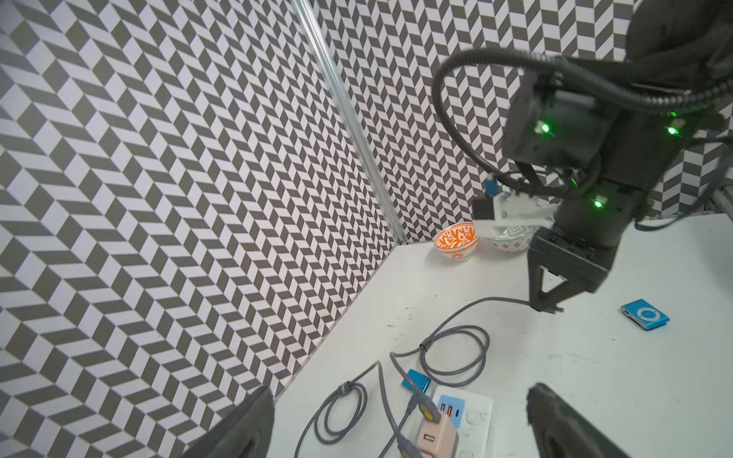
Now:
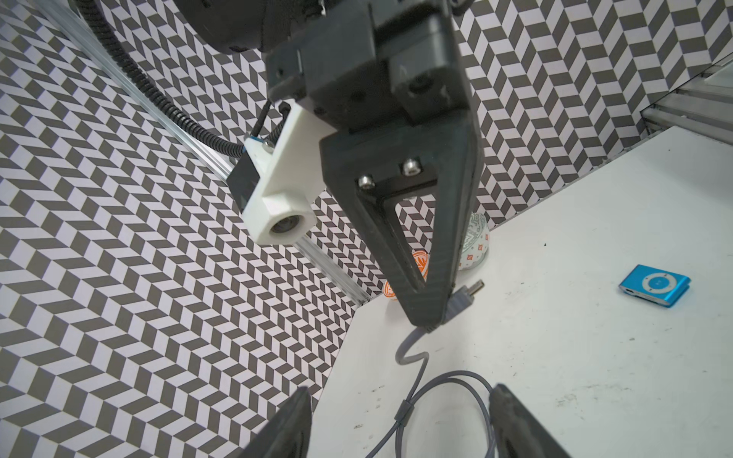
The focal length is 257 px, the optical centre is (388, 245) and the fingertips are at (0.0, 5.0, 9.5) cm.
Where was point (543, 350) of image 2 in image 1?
[550, 326]
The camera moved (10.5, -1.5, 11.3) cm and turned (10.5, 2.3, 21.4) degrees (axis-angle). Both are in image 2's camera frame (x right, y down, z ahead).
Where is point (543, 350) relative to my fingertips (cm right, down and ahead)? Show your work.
In image 1: (550, 326)
Lens distortion: small
Corrected for the turn = (550, 326) rotated by (-10.5, -2.3, -21.4) degrees = (572, 310)
Parallax in y = 310 − 350 = -40 px
Pixels from centre = 310 − 245 = 65 px
Depth = (focal length × move down − pixels from centre × move ahead) / parallax = (257 × (-1.5) − 65 × 11.3) / (-40) = (-385.5 − 734.5) / (-40) = -1120 / (-40) = 28.0 cm
Right of the camera ≈ 16.7 cm
Down from the camera ≈ 10.6 cm
Offset = (right, down, depth) − fingertips = (16.7, 10.6, 28.0) − (0.0, 5.0, 9.5) = (16.7, 5.6, 18.5) cm
Is that point where the fingertips would close? no
